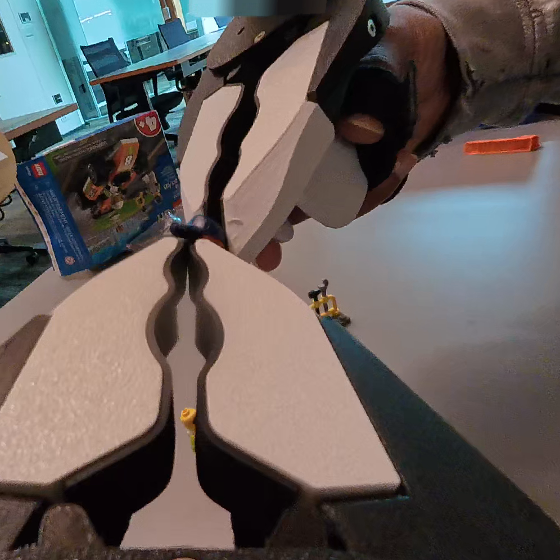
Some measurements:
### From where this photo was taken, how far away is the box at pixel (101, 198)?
501 mm

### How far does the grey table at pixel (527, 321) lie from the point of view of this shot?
340 mm

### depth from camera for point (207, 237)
136 mm

